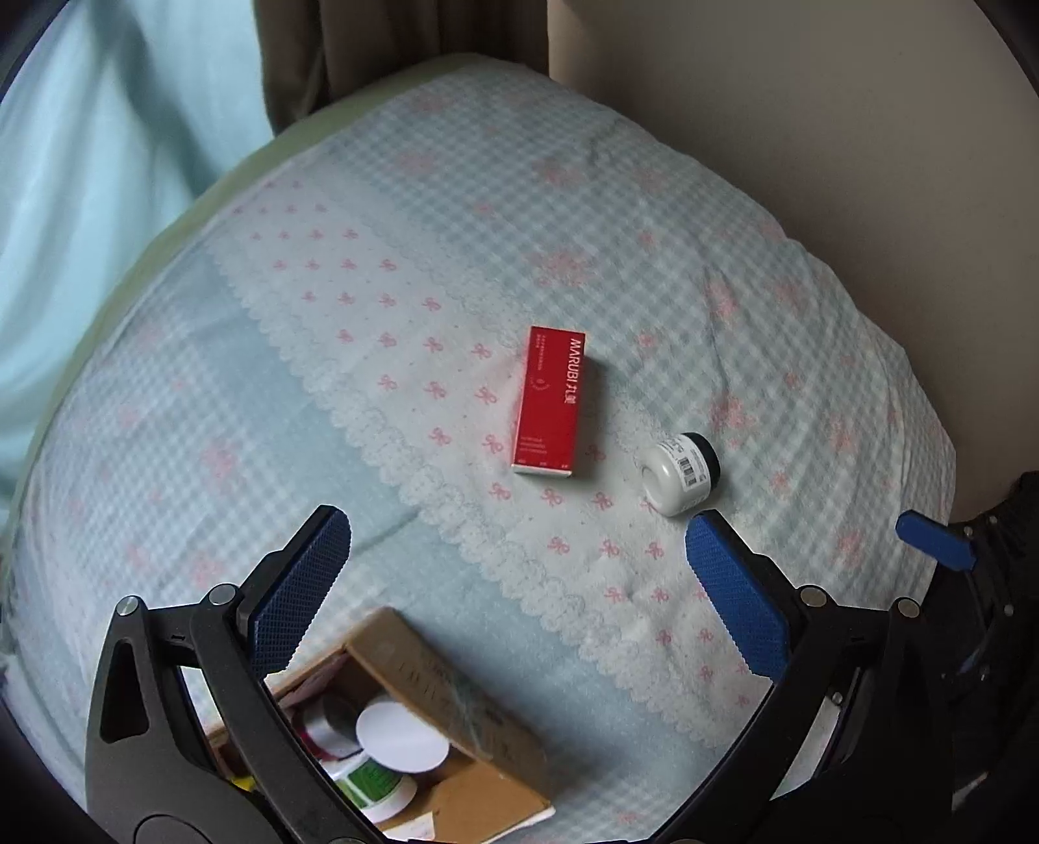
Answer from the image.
(1) Pushing it away from the image centre, which direction does the black lid go: left or right?
(A) left
(B) right
Solution: B
(2) Which border of the image, left or right, is nearer to the black lid?
(A) left
(B) right
Solution: B
